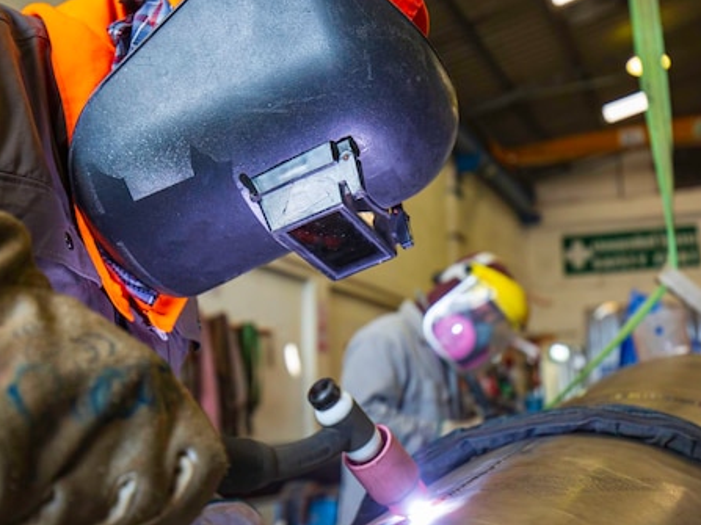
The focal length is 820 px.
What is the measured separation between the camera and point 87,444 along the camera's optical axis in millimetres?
558

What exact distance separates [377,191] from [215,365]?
3744mm

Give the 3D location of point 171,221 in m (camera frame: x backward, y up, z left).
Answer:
(-1.08, 0.05, 0.24)

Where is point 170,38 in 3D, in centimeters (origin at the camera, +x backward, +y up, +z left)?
(-98, 27, 22)

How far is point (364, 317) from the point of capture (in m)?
7.88

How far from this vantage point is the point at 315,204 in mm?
959

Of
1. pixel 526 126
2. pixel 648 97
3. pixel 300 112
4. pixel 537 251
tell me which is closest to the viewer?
pixel 300 112

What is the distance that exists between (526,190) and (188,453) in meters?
12.7

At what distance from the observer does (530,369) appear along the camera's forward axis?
947 centimetres

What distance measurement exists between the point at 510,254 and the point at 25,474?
12276 mm

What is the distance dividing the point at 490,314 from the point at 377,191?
245cm

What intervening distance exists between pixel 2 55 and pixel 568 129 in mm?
11033

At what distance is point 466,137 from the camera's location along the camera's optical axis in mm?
9430

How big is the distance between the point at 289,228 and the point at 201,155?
15cm

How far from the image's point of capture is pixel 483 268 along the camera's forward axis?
3688mm

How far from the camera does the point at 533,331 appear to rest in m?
13.0

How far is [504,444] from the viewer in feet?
4.54

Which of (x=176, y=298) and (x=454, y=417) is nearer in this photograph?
(x=176, y=298)

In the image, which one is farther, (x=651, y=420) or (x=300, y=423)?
(x=300, y=423)

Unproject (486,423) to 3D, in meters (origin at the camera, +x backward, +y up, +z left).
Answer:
(-1.48, -0.29, -0.24)

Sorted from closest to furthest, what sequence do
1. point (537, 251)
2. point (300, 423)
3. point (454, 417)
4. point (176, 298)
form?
point (176, 298) < point (454, 417) < point (300, 423) < point (537, 251)

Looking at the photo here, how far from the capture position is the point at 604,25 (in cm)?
889

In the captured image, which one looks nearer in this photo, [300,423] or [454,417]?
[454,417]
